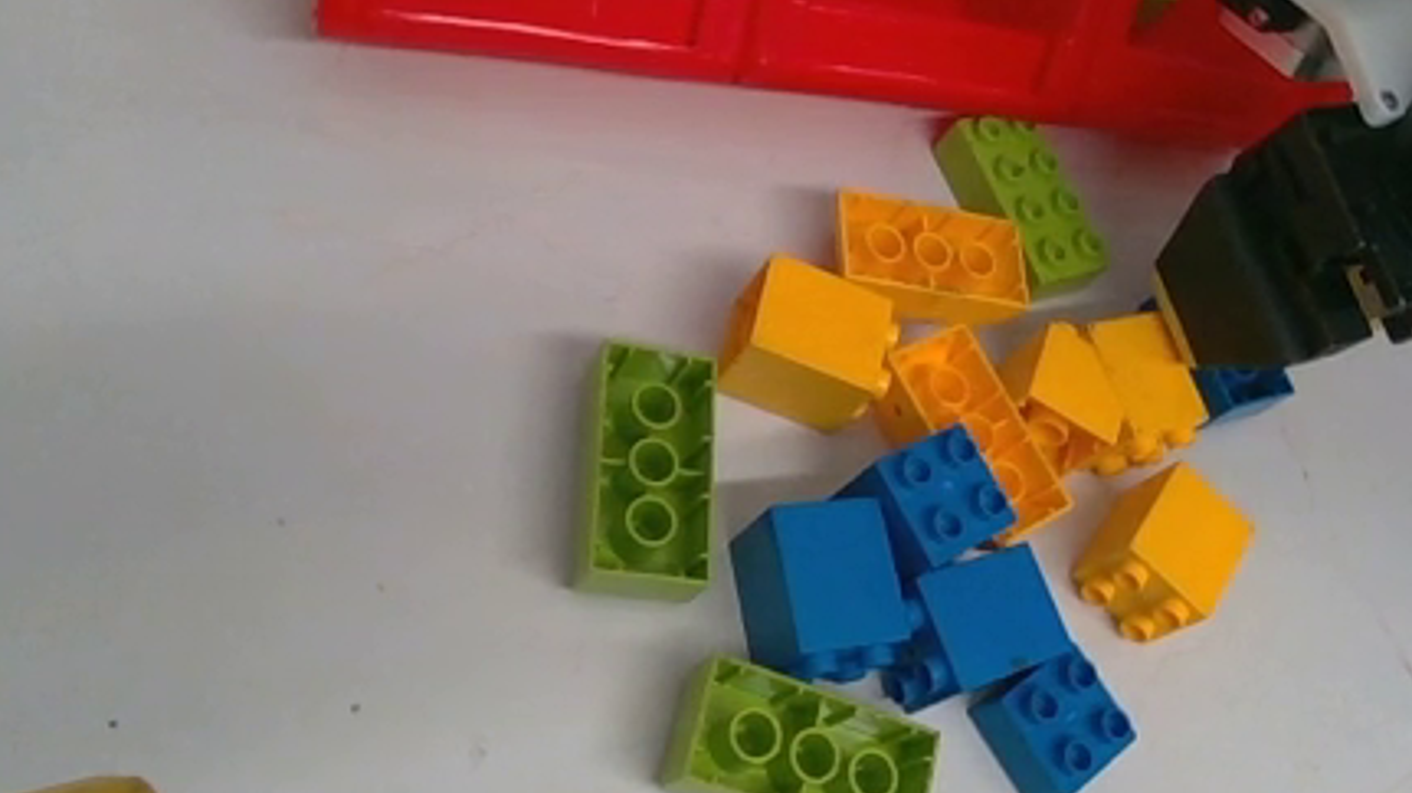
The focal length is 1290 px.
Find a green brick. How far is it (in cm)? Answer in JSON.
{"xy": [771, 748], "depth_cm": 30.7}
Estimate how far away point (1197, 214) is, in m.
0.38
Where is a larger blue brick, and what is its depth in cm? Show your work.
Position in the image: (1053, 725)
Edges: (1023, 679), (1090, 780)
Apparent size = sqrt((1090 - 1023)**2 + (780 - 679)**2) = 121 px
Actual size ~ 3.1 cm
Depth = focal length * actual size / apparent size = 1290 * 3.1 / 121 = 33.0 cm
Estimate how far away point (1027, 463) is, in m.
0.38
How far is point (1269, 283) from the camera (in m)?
0.37
